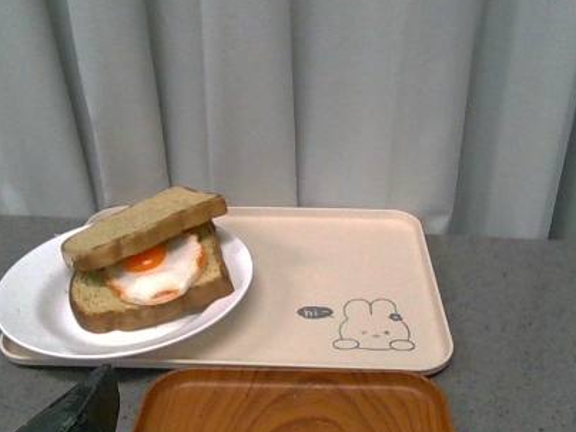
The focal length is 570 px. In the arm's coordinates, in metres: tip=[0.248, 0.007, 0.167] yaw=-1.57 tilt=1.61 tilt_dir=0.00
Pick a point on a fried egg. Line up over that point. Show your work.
Fried egg: pixel (153, 270)
Where the gripper would land: below the image
Offset right in the image: about -0.138 m
Offset up in the image: about 0.357 m
Image right, in the arm's axes = (cos(yaw), sin(yaw)) = (cos(-1.57), sin(-1.57)) = (0.001, -1.000)
Image up, in the arm's axes = (-sin(yaw), cos(yaw)) = (1.000, 0.001)
Move = offset right * image right + offset up * image up = -0.138 * (0.001, -1.000) + 0.357 * (1.000, 0.001) = (0.357, 0.138) m
Target = tip + move = (0.248, 0.007) + (0.357, 0.138) = (0.605, 0.145) m
Distance to move = sqrt(0.357^2 + 0.138^2) = 0.383 m
Lined up before the move (within 0.02 m)? 0.383 >= 0.02, so no
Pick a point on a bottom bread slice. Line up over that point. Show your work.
Bottom bread slice: pixel (168, 311)
Where the gripper would land: below the image
Offset right in the image: about -0.122 m
Offset up in the image: about 0.327 m
Image right, in the arm's axes = (cos(yaw), sin(yaw)) = (cos(-1.57), sin(-1.57)) = (0.001, -1.000)
Image up, in the arm's axes = (-sin(yaw), cos(yaw)) = (1.000, 0.001)
Move = offset right * image right + offset up * image up = -0.122 * (0.001, -1.000) + 0.327 * (1.000, 0.001) = (0.327, 0.122) m
Target = tip + move = (0.248, 0.007) + (0.327, 0.122) = (0.575, 0.129) m
Distance to move = sqrt(0.327^2 + 0.122^2) = 0.349 m
Lined up before the move (within 0.02 m)? 0.349 >= 0.02, so no
